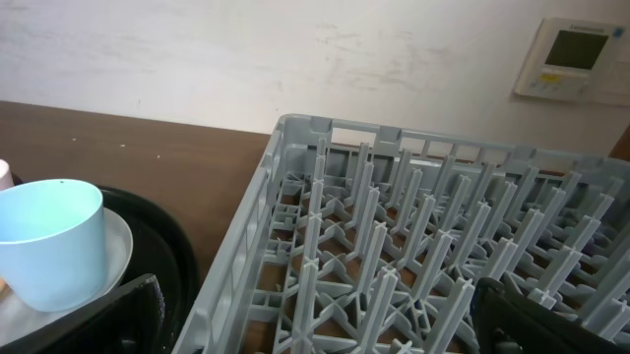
If you want to line up with the blue cup, is it a left or a right move?
Looks like left.
If the end effector should aim straight at the pale plate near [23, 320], what in-plane move is needed?
8.7 inches left and 5.1 inches down in the tool frame.
In gripper-forward terms, how far away is the pale plate from the tips?
Approximately 4.0 inches.
